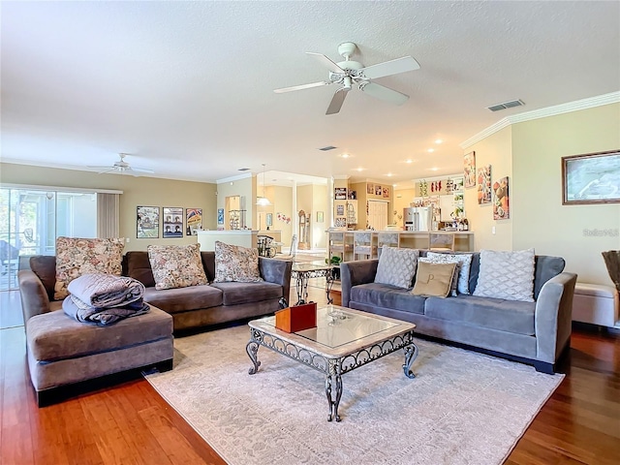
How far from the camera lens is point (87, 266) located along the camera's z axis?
11.6 ft

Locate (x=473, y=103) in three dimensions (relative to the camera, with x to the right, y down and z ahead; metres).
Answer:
(1.95, -1.54, 4.01)

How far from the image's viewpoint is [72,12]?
7.51 feet

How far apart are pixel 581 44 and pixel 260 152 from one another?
498 cm

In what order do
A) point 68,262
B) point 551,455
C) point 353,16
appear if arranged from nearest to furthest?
point 551,455 < point 353,16 < point 68,262

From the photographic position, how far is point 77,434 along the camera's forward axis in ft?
6.37

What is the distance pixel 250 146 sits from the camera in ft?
20.0

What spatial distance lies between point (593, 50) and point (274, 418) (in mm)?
3828

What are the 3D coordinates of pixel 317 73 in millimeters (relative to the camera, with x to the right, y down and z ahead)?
(70, -1531, 3223)

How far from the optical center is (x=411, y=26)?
2490mm

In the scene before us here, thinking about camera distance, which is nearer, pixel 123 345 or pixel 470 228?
pixel 123 345

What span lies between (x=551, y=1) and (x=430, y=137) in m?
3.30

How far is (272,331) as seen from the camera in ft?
8.29

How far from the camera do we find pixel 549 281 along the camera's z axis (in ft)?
9.23

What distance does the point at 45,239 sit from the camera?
758cm

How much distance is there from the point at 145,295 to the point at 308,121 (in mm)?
3017

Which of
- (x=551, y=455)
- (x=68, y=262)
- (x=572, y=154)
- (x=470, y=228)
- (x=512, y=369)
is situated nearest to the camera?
(x=551, y=455)

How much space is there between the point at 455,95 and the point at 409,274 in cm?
211

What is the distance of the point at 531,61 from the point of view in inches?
119

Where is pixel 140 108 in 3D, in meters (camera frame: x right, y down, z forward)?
(-2.09, -1.53, 4.16)

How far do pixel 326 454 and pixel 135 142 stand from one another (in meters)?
5.78

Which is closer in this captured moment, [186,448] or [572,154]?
[186,448]

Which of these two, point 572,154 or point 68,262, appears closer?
point 68,262
